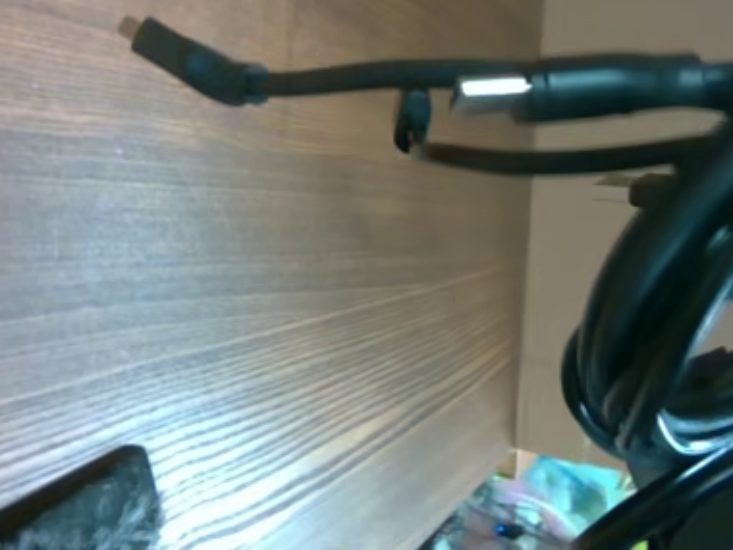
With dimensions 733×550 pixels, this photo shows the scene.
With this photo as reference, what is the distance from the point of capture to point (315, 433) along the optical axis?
0.494 m

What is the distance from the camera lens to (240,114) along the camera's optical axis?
0.391m

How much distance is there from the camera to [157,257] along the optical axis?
0.358m

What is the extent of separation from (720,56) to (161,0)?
2.075 feet

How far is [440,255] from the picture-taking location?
2.047 feet

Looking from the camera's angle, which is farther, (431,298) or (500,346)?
(500,346)

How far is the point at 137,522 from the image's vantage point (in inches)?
3.80

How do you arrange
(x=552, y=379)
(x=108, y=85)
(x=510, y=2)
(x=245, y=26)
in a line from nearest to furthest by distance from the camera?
(x=108, y=85) → (x=245, y=26) → (x=510, y=2) → (x=552, y=379)

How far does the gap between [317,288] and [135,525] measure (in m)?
0.378

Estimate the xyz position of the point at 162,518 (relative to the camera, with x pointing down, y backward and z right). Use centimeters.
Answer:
(14.1, -38.5, -11.6)

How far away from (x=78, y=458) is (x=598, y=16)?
2.400 feet

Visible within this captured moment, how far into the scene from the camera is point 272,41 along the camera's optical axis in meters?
0.405

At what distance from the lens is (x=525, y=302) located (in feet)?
2.770

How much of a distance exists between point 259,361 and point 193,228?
10.6 cm

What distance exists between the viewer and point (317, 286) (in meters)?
0.472

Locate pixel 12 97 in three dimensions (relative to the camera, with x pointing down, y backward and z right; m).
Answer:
(-0.076, -0.288, -0.150)

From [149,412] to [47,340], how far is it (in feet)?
0.245

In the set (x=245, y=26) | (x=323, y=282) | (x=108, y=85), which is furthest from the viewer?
(x=323, y=282)

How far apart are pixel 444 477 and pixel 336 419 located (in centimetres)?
24.1

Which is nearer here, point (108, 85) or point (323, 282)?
point (108, 85)

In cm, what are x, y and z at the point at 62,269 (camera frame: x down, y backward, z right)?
(-0.3, -31.7, -14.2)

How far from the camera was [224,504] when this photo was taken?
42.5 cm
